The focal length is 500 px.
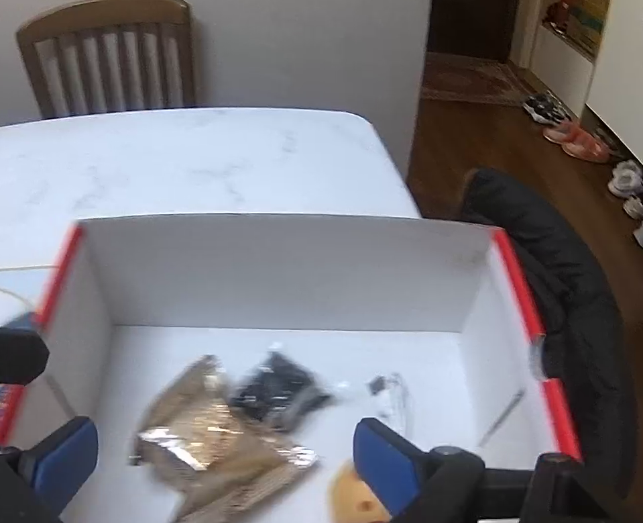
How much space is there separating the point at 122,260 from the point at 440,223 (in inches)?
8.33

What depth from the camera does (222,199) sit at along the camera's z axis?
0.49 m

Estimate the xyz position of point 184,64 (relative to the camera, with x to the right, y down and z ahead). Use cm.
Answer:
(-32.0, -49.2, 113.5)

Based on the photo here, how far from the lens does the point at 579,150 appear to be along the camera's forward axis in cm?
214.4

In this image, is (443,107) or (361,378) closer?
(361,378)

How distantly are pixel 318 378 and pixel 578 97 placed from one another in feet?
8.46

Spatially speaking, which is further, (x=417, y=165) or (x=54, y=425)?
(x=417, y=165)

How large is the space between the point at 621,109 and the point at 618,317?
2138 mm

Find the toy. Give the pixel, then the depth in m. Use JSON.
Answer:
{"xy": [350, 505], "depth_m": 0.227}

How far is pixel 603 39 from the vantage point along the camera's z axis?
1.97m

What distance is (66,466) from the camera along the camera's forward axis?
9.6 cm

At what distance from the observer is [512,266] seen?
291mm

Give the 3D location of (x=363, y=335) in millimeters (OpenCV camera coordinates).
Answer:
(32, 55, 378)

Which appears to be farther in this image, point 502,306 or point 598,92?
point 598,92

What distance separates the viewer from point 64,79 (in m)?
1.13

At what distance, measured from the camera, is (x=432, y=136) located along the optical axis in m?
2.15

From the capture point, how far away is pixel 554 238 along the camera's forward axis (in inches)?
17.04

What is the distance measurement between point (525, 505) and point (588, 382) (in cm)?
31.2
